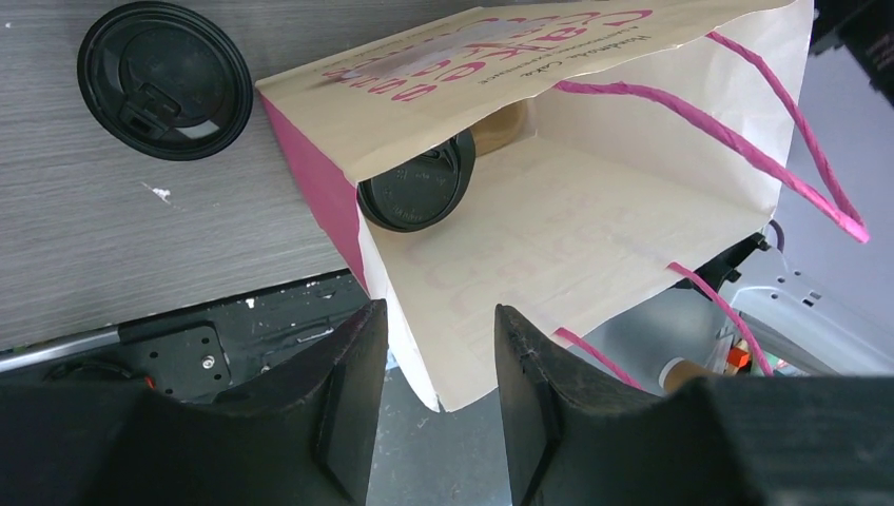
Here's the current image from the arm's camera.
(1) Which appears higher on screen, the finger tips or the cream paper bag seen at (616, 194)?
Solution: the cream paper bag seen at (616, 194)
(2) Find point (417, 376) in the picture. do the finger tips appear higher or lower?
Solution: higher
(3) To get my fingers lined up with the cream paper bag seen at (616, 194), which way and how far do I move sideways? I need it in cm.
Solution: right: 12.0cm
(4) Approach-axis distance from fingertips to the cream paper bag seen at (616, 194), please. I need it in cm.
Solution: about 15.4cm
